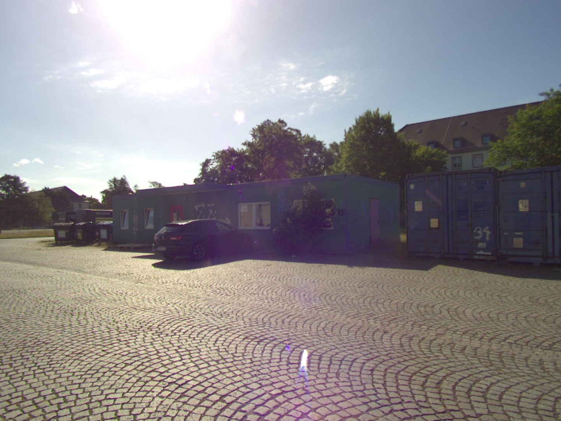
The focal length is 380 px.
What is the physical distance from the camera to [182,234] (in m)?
13.1

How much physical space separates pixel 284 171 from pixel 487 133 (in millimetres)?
38888

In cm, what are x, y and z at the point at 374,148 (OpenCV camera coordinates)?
(973, -632, 4138)

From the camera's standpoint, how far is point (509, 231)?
11304 mm

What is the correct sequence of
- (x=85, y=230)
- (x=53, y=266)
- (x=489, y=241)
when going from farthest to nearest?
(x=85, y=230) > (x=53, y=266) > (x=489, y=241)

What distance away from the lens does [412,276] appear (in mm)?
9961

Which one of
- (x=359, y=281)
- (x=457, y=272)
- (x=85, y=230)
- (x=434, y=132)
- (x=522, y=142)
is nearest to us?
(x=359, y=281)

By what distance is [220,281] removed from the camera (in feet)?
32.4

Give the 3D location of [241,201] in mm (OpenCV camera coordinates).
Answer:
(-1824, -380, 17420)

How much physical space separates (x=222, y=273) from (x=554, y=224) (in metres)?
8.93

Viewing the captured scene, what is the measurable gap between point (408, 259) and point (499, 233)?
2.63 m

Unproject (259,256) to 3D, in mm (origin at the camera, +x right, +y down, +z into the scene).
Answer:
(-894, 1818, 15726)

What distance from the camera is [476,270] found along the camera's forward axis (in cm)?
1078

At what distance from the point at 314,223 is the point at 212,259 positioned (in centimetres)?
423

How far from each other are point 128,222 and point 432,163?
41.1 m

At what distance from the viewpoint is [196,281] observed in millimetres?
9916

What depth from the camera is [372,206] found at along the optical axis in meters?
16.5

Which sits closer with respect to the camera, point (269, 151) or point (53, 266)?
point (53, 266)

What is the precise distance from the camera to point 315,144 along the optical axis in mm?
75786

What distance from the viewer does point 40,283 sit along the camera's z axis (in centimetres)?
945

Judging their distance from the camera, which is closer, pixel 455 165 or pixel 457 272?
pixel 457 272

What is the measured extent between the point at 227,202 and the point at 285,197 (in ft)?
10.6

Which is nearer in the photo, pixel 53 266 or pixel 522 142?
pixel 53 266
